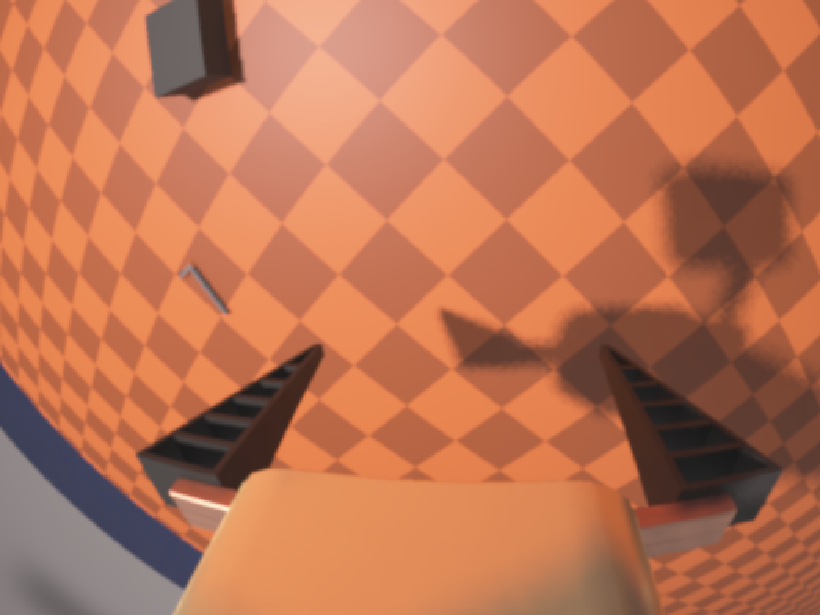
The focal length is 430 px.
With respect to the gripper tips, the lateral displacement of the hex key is 16.1 centimeters to the left.
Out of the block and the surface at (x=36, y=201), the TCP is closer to the block.
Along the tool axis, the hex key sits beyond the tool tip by 7.8 centimeters.
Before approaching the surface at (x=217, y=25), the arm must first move 12.5 centimeters to the left and 13.5 centimeters up.
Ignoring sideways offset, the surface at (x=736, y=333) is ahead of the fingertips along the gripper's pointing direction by 7.8 centimeters.
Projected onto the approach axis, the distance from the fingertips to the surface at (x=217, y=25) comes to 6.6 centimeters.
